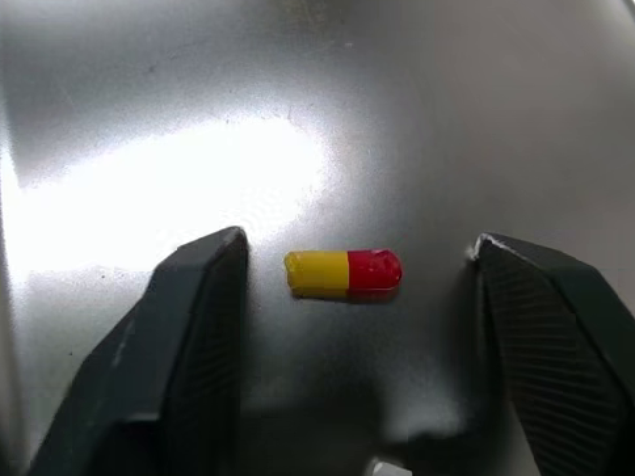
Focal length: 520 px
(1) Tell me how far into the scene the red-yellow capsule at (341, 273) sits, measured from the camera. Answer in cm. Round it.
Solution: ~10cm
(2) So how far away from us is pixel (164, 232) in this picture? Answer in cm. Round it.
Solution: ~10cm
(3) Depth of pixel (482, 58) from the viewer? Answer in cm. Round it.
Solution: ~12cm
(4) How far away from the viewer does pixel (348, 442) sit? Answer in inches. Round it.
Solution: ~4in
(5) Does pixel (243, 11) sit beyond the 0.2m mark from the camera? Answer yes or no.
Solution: No
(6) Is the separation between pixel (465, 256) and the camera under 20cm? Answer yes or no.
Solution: Yes
